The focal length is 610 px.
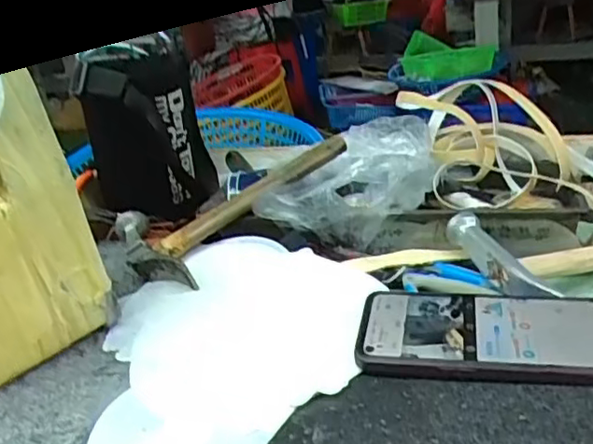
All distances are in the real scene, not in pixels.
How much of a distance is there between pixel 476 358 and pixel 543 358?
0.039m

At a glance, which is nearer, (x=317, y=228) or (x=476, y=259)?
(x=476, y=259)

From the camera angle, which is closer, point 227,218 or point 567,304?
point 567,304

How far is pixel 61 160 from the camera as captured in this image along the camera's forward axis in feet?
1.333

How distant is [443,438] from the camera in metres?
0.334

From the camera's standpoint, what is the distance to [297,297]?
49.4 centimetres

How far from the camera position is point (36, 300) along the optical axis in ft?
1.372

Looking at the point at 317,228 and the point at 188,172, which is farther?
the point at 188,172

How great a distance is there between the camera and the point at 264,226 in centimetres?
54.5

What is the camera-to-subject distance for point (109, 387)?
0.408m

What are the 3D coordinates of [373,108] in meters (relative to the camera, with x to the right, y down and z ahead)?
(0.341, -0.504, 2.711)

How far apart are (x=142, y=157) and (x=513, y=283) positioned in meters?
0.386

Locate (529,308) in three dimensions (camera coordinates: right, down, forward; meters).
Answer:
(0.159, 0.059, 0.410)

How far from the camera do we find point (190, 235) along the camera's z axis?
20.94 inches

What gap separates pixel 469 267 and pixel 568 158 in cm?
15.7

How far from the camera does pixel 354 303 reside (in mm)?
489

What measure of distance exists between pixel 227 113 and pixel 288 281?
0.821m

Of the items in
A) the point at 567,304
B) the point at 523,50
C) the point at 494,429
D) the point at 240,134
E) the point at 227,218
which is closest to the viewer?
the point at 494,429

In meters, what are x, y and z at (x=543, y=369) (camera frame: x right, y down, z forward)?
(0.147, 0.088, 0.358)

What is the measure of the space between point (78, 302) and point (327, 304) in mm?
186

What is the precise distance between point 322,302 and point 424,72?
1915 millimetres

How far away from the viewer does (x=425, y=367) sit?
0.375 m

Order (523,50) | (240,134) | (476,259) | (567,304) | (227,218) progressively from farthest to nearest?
(523,50) > (240,134) > (227,218) > (476,259) > (567,304)
